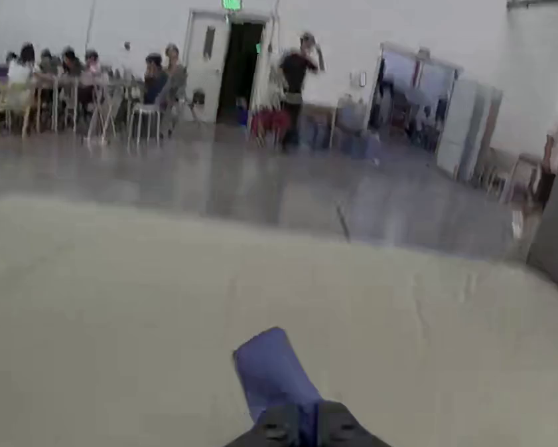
**Question:** what is distance of the spot at <223, 246> to the camera
(in inches) Answer in JSON.
**Answer:** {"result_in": 39.4}

**Question:** Could you check which is nearer to the camera, the spot at <489, 278> or the spot at <186, 423>? Answer in JSON.
**Answer:** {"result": "spot at <186, 423>"}

**Question:** Tell me how far into the scene the spot at <416, 77> sits, measured from the camera. (in inches) Answer in JSON.
**Answer:** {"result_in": 289.4}

**Question:** Which of the spot at <234, 54> and the spot at <451, 362> is at the front, depth-wise? Answer in JSON.
**Answer:** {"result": "spot at <451, 362>"}

**Question:** I'd like the distance from the camera to the spot at <417, 245>. (in inches) Answer in JSON.
**Answer:** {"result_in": 112.5}

